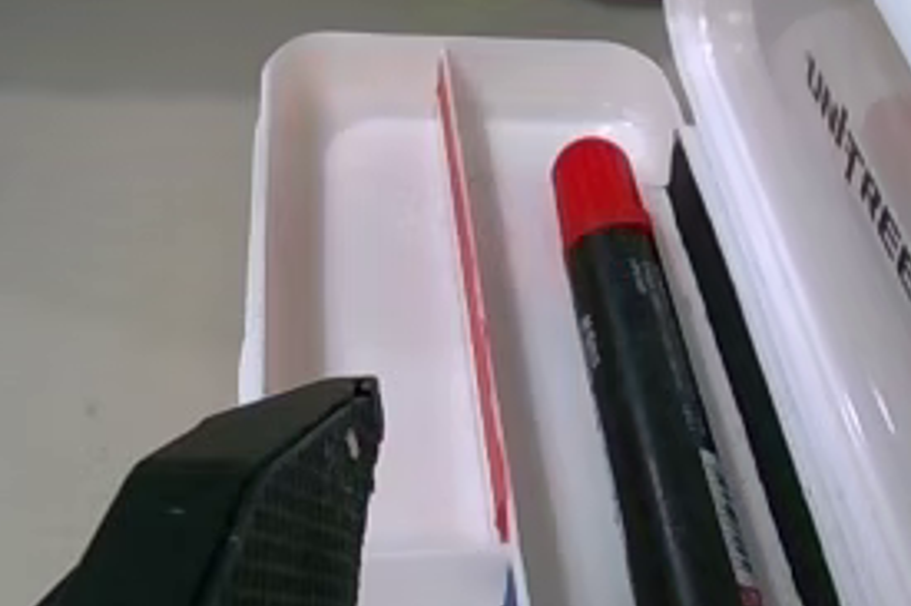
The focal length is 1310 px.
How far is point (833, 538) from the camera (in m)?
0.20
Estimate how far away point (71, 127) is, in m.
0.28
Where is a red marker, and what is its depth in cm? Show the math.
Position in the image: (654, 428)
Edges: (606, 437), (707, 416)
Size in pixels = √((707 - 606)² + (437 - 416)²) = 103 px
Actual size ≈ 1.7 cm
Distance from the camera = focal length × actual size / size in pixels = 1310 × 1.7 / 103 = 21.6 cm
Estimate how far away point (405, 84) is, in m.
0.28
